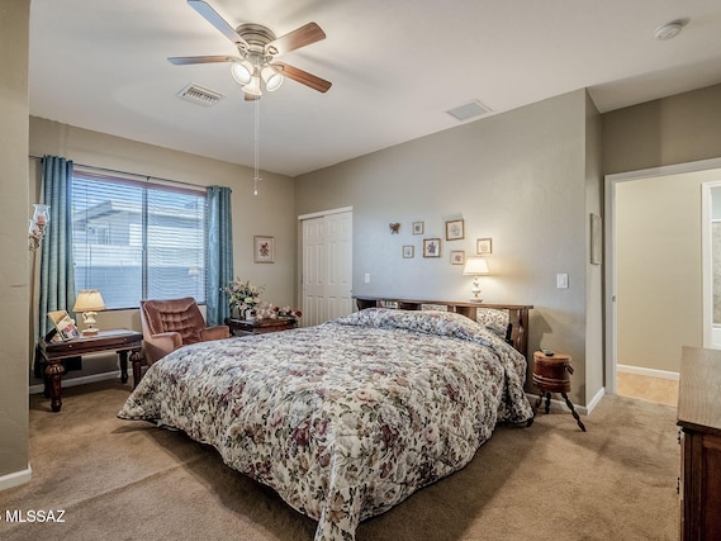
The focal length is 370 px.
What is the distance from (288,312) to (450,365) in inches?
124

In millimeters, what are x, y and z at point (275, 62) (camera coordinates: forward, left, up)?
(2464, 572, 1401)

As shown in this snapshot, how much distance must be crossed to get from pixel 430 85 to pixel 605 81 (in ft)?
4.64

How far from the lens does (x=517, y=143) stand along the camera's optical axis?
3481 millimetres

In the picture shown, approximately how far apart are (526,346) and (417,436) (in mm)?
1977

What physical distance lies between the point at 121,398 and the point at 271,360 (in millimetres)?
2255

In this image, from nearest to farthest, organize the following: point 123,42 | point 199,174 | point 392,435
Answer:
point 392,435 < point 123,42 < point 199,174

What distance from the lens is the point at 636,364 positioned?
4463 mm

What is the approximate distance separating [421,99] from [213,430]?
10.0ft

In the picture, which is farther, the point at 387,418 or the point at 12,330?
the point at 12,330

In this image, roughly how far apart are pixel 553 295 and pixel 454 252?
1068mm

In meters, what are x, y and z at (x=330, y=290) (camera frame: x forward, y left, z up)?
(5.35, 0.45, -0.30)

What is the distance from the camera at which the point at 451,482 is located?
2067mm

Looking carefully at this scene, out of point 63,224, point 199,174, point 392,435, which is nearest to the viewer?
point 392,435

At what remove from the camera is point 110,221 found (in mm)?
4183

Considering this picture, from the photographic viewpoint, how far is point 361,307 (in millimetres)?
4570

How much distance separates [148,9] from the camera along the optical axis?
84.2 inches

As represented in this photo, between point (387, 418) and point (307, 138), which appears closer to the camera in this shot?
point (387, 418)

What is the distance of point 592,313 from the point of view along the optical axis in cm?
327

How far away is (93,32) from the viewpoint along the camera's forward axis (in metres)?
2.34

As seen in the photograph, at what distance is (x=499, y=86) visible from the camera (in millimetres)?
3062

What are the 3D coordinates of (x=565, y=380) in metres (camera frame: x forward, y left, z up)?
(2.77, -1.55, -0.83)

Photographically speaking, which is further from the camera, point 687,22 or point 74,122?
point 74,122
